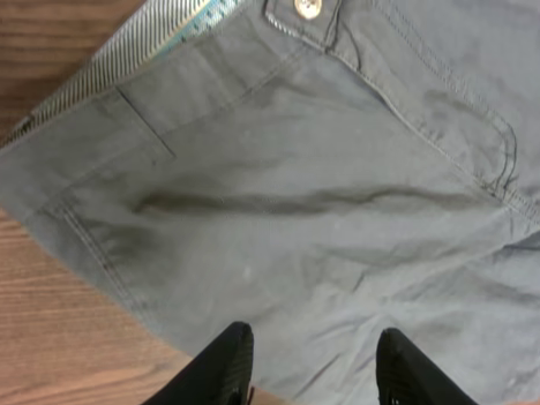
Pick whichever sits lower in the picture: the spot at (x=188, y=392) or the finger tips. the spot at (x=188, y=392)
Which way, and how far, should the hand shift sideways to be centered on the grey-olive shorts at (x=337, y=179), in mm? right: 14
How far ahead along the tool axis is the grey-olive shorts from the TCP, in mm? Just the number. 174
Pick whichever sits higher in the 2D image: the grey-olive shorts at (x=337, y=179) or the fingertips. the grey-olive shorts at (x=337, y=179)
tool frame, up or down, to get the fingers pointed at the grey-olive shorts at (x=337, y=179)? down
